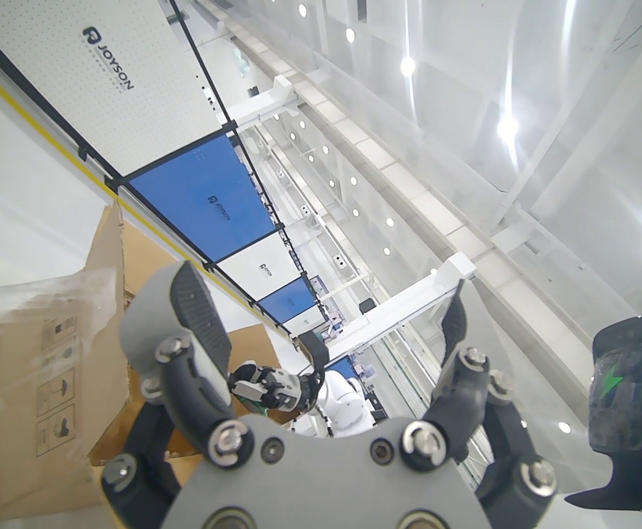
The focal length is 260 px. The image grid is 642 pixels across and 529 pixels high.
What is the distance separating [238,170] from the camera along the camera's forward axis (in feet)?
8.623

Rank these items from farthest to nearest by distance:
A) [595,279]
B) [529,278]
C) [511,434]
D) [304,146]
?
[304,146], [529,278], [595,279], [511,434]

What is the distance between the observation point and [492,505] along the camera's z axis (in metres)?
0.059

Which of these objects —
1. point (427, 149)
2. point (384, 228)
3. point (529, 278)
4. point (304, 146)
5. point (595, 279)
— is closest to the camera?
point (595, 279)

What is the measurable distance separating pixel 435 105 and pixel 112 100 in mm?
5130

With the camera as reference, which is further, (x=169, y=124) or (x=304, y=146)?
(x=304, y=146)

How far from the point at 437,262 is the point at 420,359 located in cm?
300.8

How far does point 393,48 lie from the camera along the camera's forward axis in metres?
4.916

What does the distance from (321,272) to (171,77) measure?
609.6cm

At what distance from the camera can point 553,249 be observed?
428.3cm

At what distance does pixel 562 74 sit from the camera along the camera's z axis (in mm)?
2987

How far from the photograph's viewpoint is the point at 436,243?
5.903m

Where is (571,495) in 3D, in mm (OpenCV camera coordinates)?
(362, 336, 313)

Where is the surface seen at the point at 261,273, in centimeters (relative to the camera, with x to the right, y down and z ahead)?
(-90.8, 14.2, 400.7)

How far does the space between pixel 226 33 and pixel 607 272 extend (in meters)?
11.064

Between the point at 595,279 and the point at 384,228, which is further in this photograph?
the point at 384,228

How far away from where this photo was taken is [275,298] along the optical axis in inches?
182.91

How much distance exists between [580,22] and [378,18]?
355.8cm

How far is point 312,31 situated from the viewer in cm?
642.9

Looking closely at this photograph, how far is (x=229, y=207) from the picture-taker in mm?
2888

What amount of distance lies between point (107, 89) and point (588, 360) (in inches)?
282.23

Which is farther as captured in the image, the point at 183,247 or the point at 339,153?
the point at 339,153

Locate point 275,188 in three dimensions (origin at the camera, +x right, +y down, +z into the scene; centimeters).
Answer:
(-140.8, -235.2, 805.1)
